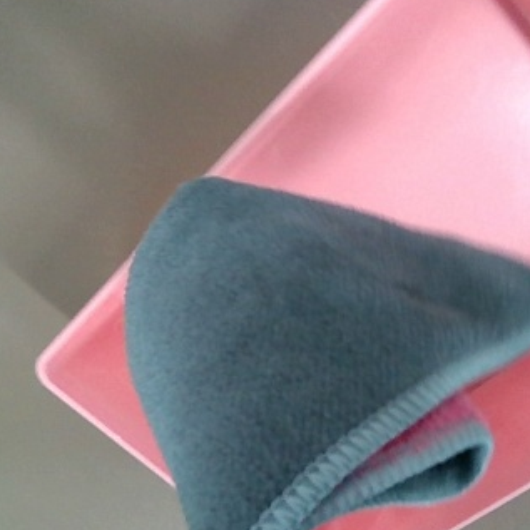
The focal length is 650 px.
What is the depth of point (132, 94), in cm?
38.3
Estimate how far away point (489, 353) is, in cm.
14.1
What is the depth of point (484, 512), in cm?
36.8
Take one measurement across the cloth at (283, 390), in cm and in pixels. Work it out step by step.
Real size ≈ 10.5 cm
Edge pixels: (128, 279), (438, 501)
Size in the image = sqrt((438 - 128)^2 + (501 - 279)^2) = 381 px
